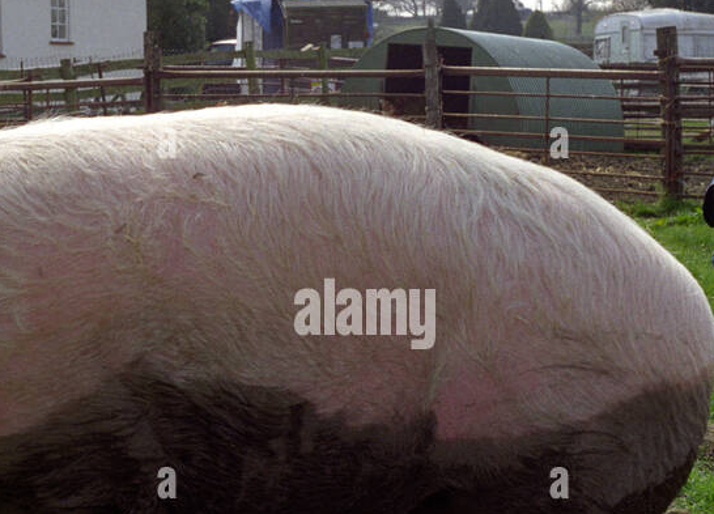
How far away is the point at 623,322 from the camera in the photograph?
3.72m

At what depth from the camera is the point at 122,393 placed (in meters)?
3.52

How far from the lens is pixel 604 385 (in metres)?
3.67

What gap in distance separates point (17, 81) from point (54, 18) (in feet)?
54.3

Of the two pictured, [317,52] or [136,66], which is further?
[317,52]

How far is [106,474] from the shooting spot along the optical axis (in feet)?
11.7

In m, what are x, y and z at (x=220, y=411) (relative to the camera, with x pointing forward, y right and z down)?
(3.56, -0.32, 0.37)

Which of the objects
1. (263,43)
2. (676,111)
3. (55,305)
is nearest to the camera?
(55,305)

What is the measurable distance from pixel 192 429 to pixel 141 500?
22cm

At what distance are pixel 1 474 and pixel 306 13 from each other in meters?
35.5

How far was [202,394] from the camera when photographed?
3.54 meters

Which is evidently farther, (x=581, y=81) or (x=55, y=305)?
(x=581, y=81)

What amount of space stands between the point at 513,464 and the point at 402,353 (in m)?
0.39

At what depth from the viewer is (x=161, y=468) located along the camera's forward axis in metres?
3.60

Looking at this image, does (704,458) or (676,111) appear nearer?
(704,458)

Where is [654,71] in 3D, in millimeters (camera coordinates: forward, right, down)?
(15786, 3080, -1913)

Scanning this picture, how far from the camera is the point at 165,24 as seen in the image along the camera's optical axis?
133ft

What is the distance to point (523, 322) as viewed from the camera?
11.9ft

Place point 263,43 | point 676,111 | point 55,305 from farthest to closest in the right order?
point 263,43
point 676,111
point 55,305

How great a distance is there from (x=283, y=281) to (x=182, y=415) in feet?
1.30

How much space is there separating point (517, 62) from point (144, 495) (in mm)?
15687

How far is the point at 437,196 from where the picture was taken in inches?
147

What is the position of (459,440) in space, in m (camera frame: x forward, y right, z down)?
(3.62, 0.25, 0.44)
